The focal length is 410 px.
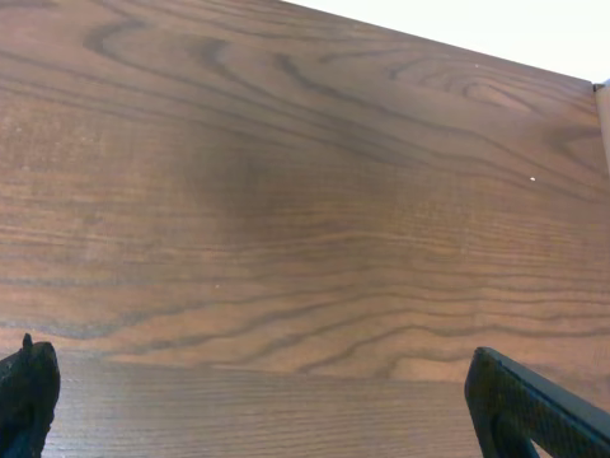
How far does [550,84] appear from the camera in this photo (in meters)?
0.51

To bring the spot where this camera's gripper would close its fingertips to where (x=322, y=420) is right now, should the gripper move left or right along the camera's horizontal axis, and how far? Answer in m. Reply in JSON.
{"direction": "right", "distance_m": 0.023}

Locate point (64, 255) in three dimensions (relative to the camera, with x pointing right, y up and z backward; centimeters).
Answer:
(-17.7, -1.9, -28.6)

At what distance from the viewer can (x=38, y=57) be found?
1.033 ft

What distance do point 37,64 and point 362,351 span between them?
356mm

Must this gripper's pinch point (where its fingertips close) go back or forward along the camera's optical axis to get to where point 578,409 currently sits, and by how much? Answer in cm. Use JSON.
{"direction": "back", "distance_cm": 2.3}

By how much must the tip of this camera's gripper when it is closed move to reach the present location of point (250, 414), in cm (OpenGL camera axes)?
(-3.0, -10.3, -20.8)

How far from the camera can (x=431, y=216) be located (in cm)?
40.5

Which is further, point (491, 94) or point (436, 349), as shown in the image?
point (491, 94)

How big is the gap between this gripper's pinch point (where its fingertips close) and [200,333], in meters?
0.23

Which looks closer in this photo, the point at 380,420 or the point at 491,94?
the point at 380,420

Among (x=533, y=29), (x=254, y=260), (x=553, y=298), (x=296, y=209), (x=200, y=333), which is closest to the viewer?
(x=200, y=333)

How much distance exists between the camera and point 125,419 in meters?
0.27

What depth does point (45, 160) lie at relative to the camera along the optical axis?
0.976 feet

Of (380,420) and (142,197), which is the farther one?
(380,420)

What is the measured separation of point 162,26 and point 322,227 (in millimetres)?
232

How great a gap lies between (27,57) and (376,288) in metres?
0.35

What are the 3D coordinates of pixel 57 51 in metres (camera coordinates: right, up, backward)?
(-0.206, 0.148, -0.322)

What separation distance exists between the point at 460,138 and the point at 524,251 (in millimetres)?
130

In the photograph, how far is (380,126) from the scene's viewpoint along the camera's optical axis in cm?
41.2

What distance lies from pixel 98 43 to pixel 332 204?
0.806 feet

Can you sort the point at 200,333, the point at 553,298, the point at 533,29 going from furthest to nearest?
the point at 533,29 > the point at 553,298 > the point at 200,333

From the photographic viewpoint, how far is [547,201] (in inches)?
18.18

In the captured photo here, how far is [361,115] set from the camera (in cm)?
40.8

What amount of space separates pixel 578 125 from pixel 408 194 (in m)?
0.26

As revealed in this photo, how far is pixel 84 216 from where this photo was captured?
0.30 metres

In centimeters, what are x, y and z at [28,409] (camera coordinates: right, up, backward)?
(-5.7, -3.7, -7.8)
